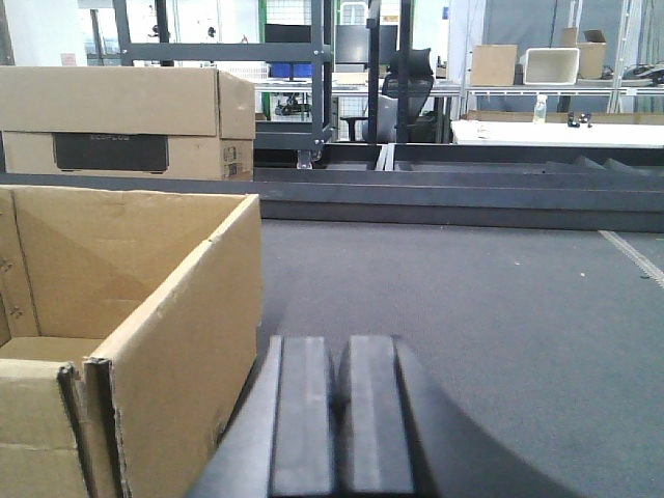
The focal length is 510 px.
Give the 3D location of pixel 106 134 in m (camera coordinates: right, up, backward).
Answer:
(-0.455, 0.198, -1.046)

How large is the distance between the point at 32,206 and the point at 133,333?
1.206 ft

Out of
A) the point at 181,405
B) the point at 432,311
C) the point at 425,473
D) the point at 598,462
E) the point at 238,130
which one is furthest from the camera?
the point at 238,130

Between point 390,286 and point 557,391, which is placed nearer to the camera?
point 557,391

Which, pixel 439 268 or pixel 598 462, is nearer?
pixel 598 462

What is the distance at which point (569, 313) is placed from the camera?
2.246ft

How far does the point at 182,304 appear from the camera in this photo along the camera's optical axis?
0.330 meters

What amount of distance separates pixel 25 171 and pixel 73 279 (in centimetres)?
66.4

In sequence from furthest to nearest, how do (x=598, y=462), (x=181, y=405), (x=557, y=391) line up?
1. (x=557, y=391)
2. (x=598, y=462)
3. (x=181, y=405)

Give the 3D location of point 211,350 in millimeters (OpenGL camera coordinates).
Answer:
(-94, -93, -404)

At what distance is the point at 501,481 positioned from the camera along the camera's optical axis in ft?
0.214

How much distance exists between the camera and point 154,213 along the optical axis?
0.549 metres

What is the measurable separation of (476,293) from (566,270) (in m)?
0.179

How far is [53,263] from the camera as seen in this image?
57.6 cm

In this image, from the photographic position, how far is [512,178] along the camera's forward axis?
1.211 m

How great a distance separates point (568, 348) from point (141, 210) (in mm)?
509

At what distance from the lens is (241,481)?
70mm

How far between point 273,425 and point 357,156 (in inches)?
73.62

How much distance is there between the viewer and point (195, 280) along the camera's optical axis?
1.154ft

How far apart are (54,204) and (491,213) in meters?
0.751

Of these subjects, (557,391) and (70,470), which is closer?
(70,470)

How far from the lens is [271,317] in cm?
68.2

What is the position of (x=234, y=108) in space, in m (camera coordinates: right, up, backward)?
(-0.207, 0.265, -1.103)
